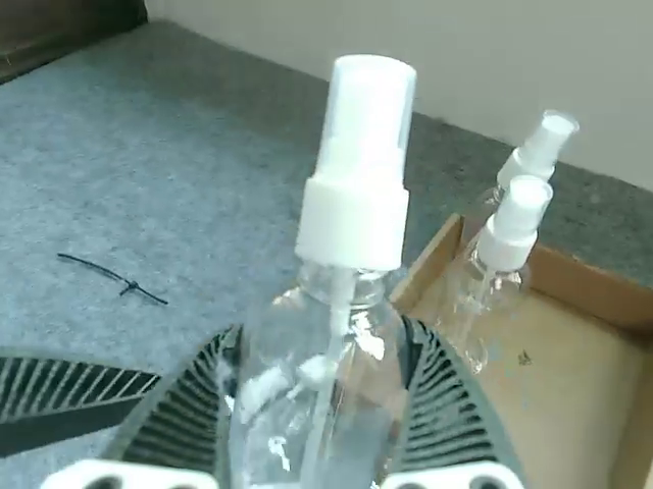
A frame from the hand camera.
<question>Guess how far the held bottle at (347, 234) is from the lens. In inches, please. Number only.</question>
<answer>3.5</answer>
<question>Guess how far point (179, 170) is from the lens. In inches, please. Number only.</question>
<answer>16.7</answer>
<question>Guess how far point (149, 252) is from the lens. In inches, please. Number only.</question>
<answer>14.1</answer>
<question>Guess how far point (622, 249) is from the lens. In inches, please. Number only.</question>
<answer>13.6</answer>
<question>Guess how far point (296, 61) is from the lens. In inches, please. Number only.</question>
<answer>21.0</answer>
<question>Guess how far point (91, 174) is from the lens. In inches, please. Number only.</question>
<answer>16.7</answer>
